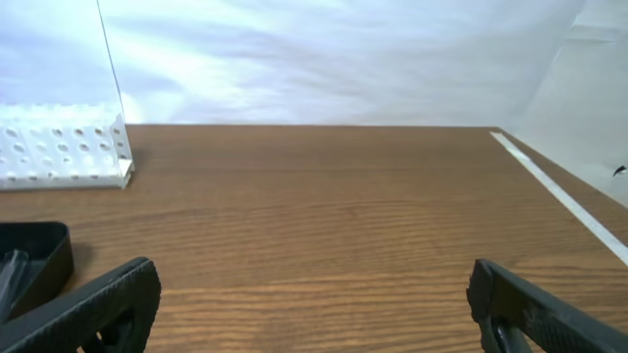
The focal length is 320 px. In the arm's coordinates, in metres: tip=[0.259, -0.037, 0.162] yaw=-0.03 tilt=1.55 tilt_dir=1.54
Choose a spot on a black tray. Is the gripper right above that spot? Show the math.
Black tray: pixel (40, 238)
Going straight down, the gripper lands: below the picture
Gap right in the picture ≈ -0.247 m
Gap up in the picture ≈ 0.154 m
Picture right, in the arm's axes = (cos(yaw), sin(yaw)) = (cos(-0.03), sin(-0.03)) = (1.000, -0.030)
Picture up, in the arm's axes = (-sin(yaw), cos(yaw)) = (0.030, 1.000)
Move = gap right · picture right + gap up · picture up = -0.247 · (1.000, -0.030) + 0.154 · (0.030, 1.000) = (-0.242, 0.161) m
Goal = tip + move = (0.259, -0.037) + (-0.242, 0.161) = (0.017, 0.124) m
Length of the move = √((-0.242)² + 0.161²) = 0.291 m
Lined up (within 0.02 m)? 0.291 ≥ 0.02, so no
